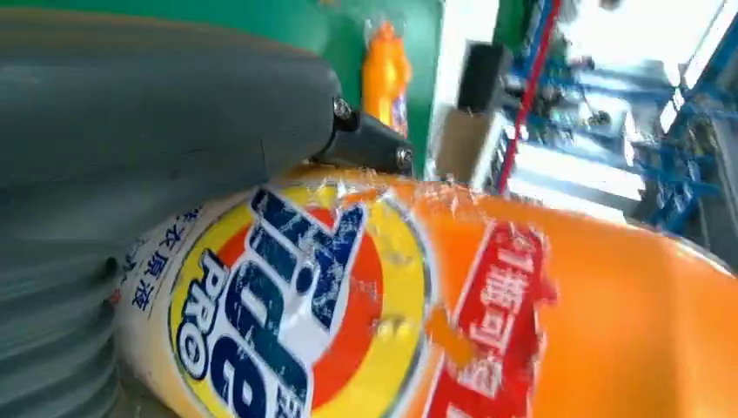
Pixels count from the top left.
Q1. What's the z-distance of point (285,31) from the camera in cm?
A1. Depth: 37.6 cm.

